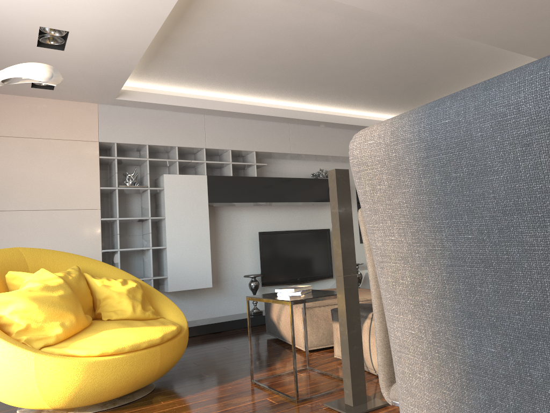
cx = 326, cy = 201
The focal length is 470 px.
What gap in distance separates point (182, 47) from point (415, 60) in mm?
2288

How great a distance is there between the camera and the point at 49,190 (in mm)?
4564

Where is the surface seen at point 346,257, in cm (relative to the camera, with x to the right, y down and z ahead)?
(10, 30, 254)

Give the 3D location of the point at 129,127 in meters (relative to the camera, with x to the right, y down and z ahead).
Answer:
(-2.11, -0.79, 5.05)

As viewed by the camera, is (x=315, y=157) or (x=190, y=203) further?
(x=315, y=157)

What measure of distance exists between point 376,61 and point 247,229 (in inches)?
106

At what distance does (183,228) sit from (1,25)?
8.53ft

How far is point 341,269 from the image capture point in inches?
99.6

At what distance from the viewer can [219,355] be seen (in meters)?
4.05

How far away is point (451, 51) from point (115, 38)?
3.07 m

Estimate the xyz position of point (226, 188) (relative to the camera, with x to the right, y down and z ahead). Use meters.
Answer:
(-1.18, -0.16, 5.59)

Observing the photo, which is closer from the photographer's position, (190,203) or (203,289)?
(190,203)

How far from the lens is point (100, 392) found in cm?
259

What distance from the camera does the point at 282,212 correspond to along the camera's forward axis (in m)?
6.41

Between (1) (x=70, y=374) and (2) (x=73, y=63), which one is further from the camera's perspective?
(2) (x=73, y=63)

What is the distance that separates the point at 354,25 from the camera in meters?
3.99

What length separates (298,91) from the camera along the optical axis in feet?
18.2

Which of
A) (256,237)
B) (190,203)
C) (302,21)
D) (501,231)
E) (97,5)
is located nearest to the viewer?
(501,231)

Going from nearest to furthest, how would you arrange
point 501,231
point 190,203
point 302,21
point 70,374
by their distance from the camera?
point 501,231, point 70,374, point 302,21, point 190,203

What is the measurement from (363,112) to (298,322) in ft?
11.8

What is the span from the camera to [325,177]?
652 centimetres

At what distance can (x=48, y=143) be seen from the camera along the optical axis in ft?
15.1

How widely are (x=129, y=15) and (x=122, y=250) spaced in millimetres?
2538
